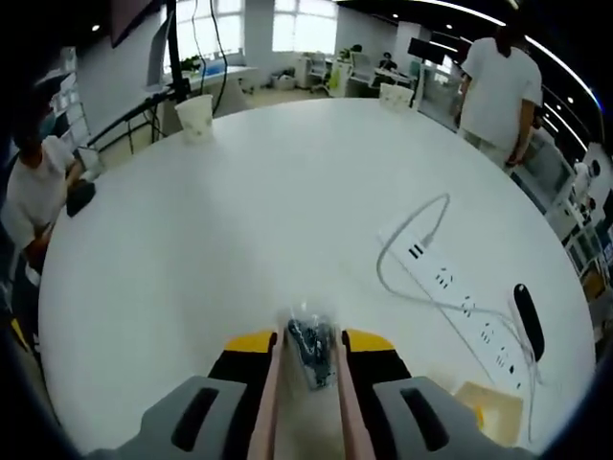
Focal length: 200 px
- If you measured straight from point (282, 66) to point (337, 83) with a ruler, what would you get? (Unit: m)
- My estimate is 1.578 m.
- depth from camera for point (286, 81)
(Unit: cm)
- Close to 333.0 cm.
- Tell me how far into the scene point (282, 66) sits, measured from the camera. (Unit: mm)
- Depth: 3279 mm.
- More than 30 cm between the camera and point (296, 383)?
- nope
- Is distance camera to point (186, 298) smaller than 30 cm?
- yep
